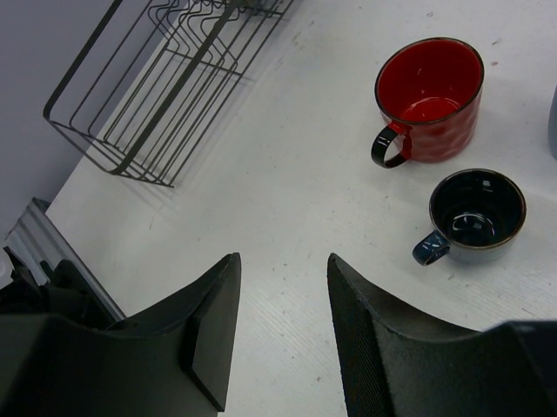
Question: In this picture, the red mug is left of the gripper or right?
a. left b. right
Answer: b

